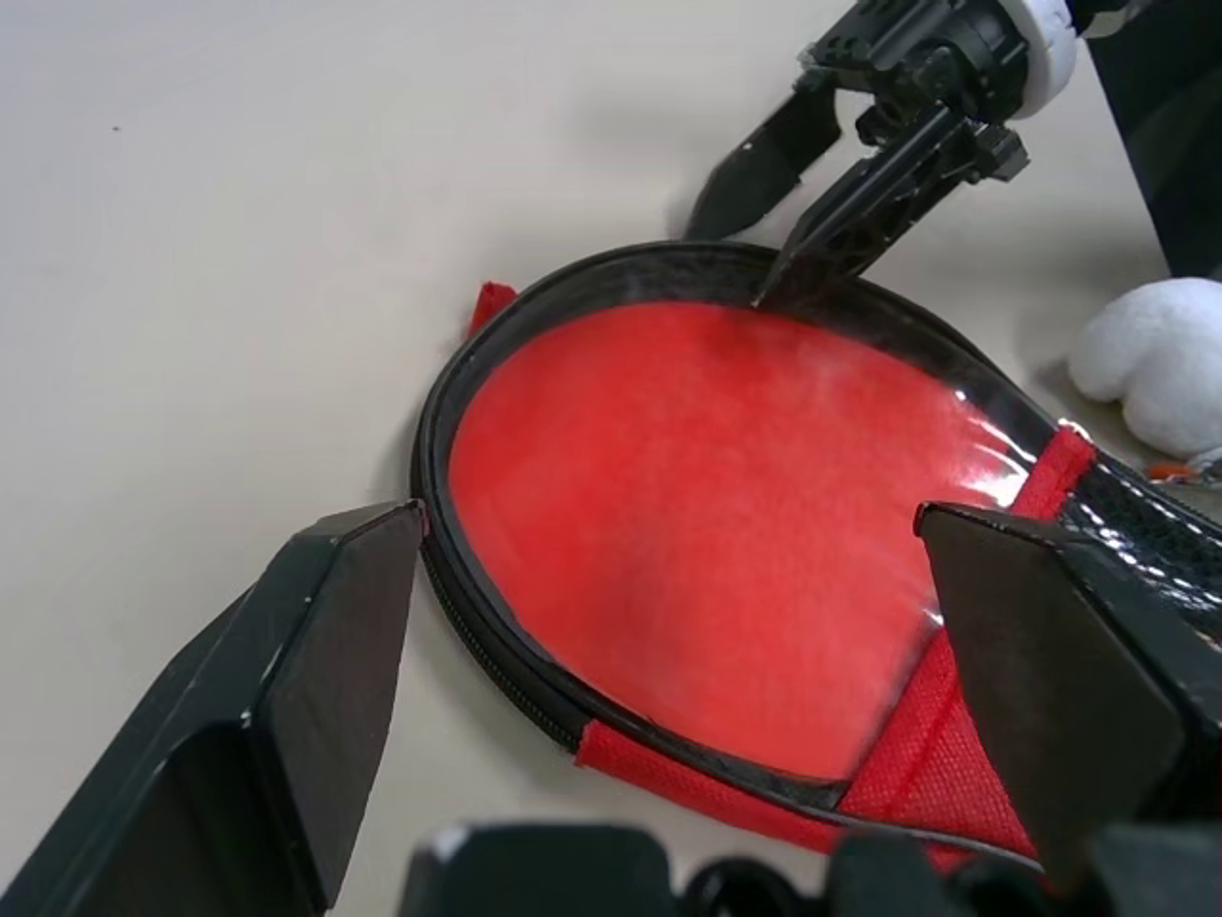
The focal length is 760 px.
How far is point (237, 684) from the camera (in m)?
0.060
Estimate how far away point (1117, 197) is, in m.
0.353
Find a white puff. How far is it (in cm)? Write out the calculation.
Position in the image: (1148, 354)
Endpoints: (1145, 285), (1145, 442)
Size in pixels = 442 - 285 = 157 px
Actual size ≈ 5.4 cm
Distance = focal length · actual size / size in pixels = 760 · 5.4 / 157 = 26.1 cm
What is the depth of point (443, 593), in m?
0.189
